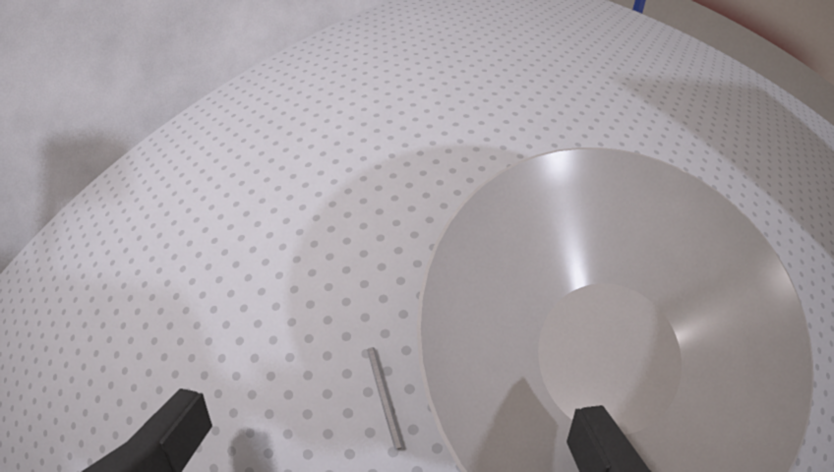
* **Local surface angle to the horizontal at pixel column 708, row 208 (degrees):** 44
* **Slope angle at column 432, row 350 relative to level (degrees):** 49
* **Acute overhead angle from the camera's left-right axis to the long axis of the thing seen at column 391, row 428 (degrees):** 73
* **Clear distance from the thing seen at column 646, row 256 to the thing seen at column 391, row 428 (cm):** 3
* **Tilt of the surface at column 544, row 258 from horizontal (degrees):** 38
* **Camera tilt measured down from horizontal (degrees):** 54
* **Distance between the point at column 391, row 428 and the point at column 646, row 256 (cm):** 12
